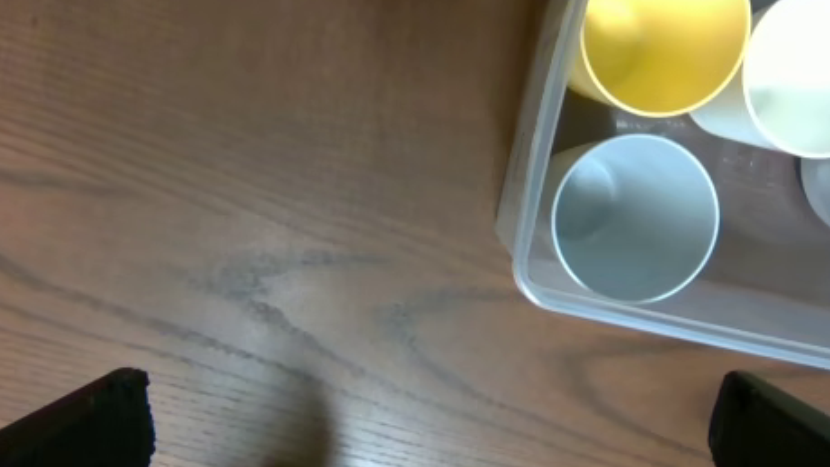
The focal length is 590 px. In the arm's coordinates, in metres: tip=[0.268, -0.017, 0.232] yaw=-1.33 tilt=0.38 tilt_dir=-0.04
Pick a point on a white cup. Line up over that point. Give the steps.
White cup: at (630, 210)
Where the gripper would land: (376, 212)
Gap right in the image ≈ 0.139 m
Gap up in the image ≈ 0.003 m
Image right, in the arm's axes = (cos(yaw), sin(yaw)) = (cos(-1.33), sin(-1.33)) = (0.238, -0.971)
Image up, in the arm's axes = (-sin(yaw), cos(yaw)) = (0.971, 0.238)
Move = gap right × image right + gap up × image up = 0.139 × (0.238, -0.971) + 0.003 × (0.971, 0.238) = (0.036, -0.134) m
New position = tip + move = (0.268, -0.017) + (0.036, -0.134) = (0.304, -0.151) m
Distance to move = √(0.036² + (-0.134)²) = 0.139 m
Lined up before moving (within 0.02 m)? 0.139 ≥ 0.02, so no
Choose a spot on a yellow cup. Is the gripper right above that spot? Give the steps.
Yellow cup: at (666, 13)
Where the gripper would land: (376, 212)
Gap right in the image ≈ 0.144 m
Gap up in the image ≈ 0.106 m
Image right, in the arm's axes = (cos(yaw), sin(yaw)) = (cos(-1.33), sin(-1.33)) = (0.238, -0.971)
Image up, in the arm's axes = (-sin(yaw), cos(yaw)) = (0.971, 0.238)
Move = gap right × image right + gap up × image up = 0.144 × (0.238, -0.971) + 0.106 × (0.971, 0.238) = (0.137, -0.115) m
New position = tip + move = (0.268, -0.017) + (0.137, -0.115) = (0.405, -0.132) m
Distance to move = √(0.137² + (-0.115)²) = 0.179 m
Lined up (within 0.02 m)? 0.179 ≥ 0.02, so no
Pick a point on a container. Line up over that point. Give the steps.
Container: at (791, 299)
Where the gripper would land: (376, 212)
Gap right in the image ≈ 0.258 m
Gap up in the image ≈ -0.056 m
Image right, in the arm's axes = (cos(yaw), sin(yaw)) = (cos(-1.33), sin(-1.33)) = (0.238, -0.971)
Image up, in the arm's axes = (-sin(yaw), cos(yaw)) = (0.971, 0.238)
Move = gap right × image right + gap up × image up = 0.258 × (0.238, -0.971) + (-0.056) × (0.971, 0.238) = (0.007, -0.264) m
New position = tip + move = (0.268, -0.017) + (0.007, -0.264) = (0.275, -0.281) m
Distance to move = √(0.007² + (-0.264)²) = 0.264 m
Lined up before moving (within 0.02 m)? 0.264 ≥ 0.02, so no
